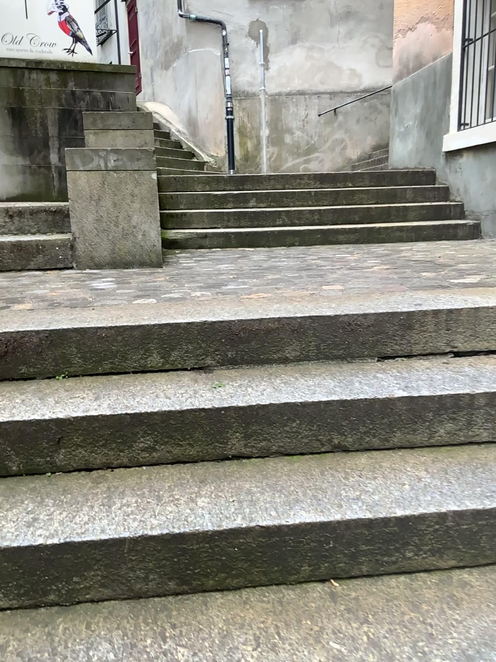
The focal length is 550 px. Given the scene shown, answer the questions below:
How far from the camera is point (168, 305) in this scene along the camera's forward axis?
1.98 metres

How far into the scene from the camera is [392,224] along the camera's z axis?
4.55 metres

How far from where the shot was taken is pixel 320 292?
2.17 m

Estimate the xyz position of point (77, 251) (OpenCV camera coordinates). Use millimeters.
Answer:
(-958, -411, 3123)

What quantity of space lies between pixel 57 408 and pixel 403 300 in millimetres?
1214

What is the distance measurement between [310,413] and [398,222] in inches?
134

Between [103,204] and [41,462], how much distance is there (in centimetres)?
193

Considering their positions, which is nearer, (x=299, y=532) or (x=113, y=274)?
(x=299, y=532)

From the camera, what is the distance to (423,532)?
1.31 m

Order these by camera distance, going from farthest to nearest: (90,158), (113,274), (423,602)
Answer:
1. (90,158)
2. (113,274)
3. (423,602)

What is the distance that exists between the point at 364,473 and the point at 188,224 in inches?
144

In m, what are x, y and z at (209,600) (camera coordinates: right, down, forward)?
(-0.09, 0.63, 1.27)

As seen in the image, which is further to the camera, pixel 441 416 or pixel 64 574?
pixel 441 416

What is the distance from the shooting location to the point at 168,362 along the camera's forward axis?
1.79 m

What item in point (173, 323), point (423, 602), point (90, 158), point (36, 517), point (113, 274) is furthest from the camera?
point (90, 158)

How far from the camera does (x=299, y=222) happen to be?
15.5 ft

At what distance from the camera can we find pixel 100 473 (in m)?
1.51

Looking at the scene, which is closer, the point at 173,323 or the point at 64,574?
the point at 64,574

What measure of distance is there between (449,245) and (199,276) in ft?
6.42

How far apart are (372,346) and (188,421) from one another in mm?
693

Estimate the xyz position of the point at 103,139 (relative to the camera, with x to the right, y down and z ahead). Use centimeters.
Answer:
(-86, -110, 331)

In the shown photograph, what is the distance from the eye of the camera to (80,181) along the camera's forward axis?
10.1 ft

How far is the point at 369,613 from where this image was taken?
121 centimetres
